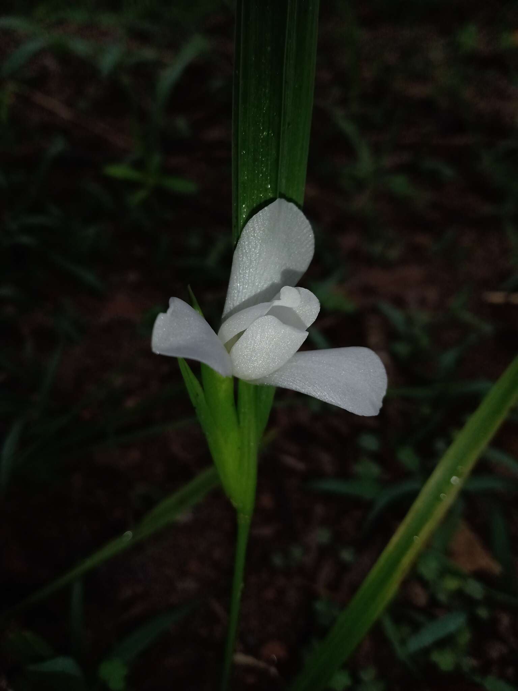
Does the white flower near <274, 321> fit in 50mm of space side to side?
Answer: Yes
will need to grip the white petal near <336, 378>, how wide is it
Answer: roughly 7mm
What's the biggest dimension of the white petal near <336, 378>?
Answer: I'd say 16mm.
